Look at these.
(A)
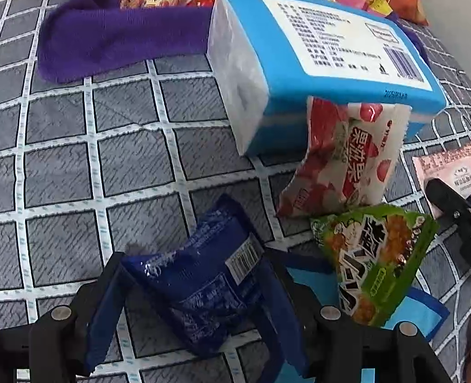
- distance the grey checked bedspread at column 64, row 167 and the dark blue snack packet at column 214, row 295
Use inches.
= 3.8
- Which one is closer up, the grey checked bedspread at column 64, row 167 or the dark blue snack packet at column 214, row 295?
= dark blue snack packet
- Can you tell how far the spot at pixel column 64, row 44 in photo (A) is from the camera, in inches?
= 5.1
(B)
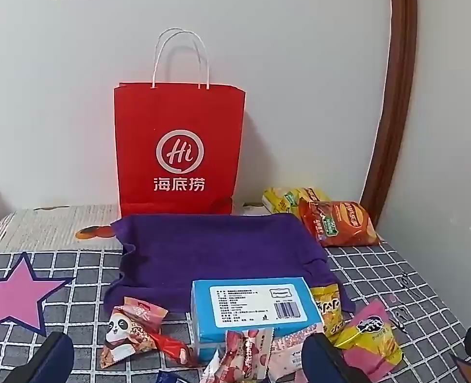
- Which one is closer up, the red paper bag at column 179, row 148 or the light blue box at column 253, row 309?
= light blue box
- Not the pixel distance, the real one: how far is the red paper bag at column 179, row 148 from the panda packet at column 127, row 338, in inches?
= 13.3
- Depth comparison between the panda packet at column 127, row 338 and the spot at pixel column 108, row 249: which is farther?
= spot at pixel column 108, row 249
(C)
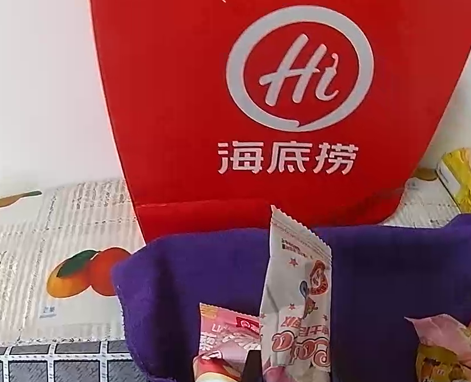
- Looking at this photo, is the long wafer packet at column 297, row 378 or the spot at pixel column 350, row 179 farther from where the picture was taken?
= spot at pixel column 350, row 179
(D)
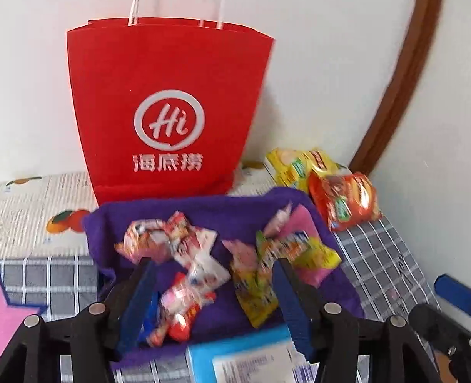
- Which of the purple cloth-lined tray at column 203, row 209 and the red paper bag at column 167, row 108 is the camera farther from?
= purple cloth-lined tray
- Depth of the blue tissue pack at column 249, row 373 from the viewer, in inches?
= 6.9
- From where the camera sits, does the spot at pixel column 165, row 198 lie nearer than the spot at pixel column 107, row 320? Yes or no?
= No.
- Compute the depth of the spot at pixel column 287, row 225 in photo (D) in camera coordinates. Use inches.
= 13.2
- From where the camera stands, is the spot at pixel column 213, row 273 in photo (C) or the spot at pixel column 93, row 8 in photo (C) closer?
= spot at pixel column 93, row 8 in photo (C)
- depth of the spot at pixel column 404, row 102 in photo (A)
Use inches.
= 5.4
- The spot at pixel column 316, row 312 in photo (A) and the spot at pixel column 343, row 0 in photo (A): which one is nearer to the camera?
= spot at pixel column 316, row 312 in photo (A)
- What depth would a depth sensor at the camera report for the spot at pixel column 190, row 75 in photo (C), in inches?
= 7.4
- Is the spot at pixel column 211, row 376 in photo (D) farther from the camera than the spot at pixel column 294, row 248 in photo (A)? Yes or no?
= Yes.
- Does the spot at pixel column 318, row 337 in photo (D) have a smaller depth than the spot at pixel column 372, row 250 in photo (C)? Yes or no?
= Yes.
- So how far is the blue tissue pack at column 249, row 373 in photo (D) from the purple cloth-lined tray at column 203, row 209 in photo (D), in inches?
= 9.3
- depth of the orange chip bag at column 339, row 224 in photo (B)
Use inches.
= 23.7
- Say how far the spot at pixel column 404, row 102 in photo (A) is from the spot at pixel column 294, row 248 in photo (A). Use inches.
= 4.2
